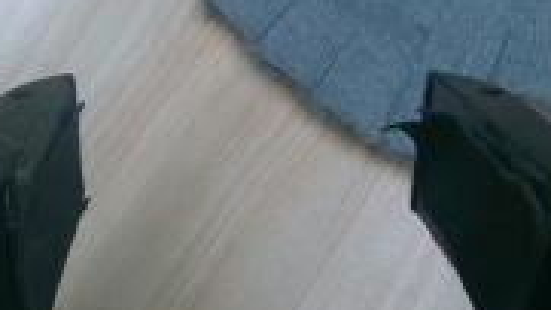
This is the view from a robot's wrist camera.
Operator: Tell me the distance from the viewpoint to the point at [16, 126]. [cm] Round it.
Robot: Around 9 cm.
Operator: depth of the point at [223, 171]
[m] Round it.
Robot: Around 0.20 m.
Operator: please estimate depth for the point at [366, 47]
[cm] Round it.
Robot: Around 21 cm.
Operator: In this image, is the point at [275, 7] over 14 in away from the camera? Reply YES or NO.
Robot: NO.
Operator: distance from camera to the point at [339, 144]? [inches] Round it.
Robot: Around 8 in.
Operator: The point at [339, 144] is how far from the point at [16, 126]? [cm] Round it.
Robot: Around 13 cm.
